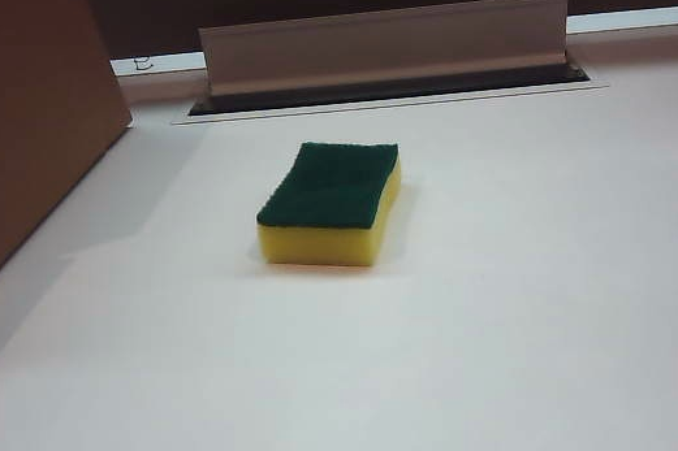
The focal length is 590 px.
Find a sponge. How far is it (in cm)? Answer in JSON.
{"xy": [325, 213], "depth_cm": 34.7}
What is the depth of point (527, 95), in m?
0.540
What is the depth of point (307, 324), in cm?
31.3
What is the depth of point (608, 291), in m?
0.313
